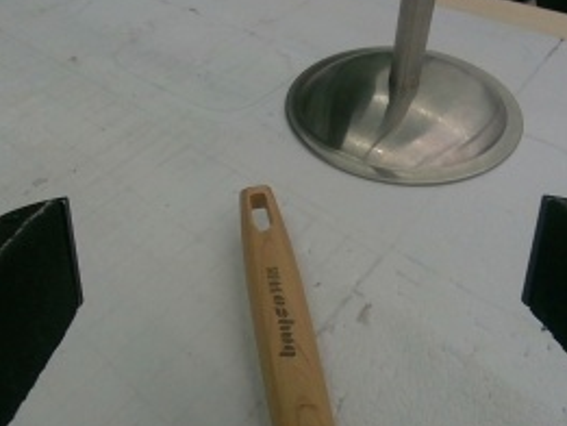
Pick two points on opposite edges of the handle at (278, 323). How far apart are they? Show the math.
True span ~ 2.2 cm
Opposite edges: (254, 328), (310, 317)
Apparent span = sqrt((310 - 254)**2 + (328 - 317)**2) = 57 px
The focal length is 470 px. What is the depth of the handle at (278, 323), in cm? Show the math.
Distance from the camera = focal length * true span / apparent span = 470 * 2.2 / 57 = 18.1 cm
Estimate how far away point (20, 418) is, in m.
0.18
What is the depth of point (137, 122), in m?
0.31
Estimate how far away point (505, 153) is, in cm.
25.8
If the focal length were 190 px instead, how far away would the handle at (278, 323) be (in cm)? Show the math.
Distance from the camera = focal length * true span / apparent span = 190 * 2.2 / 57 = 7.3 cm
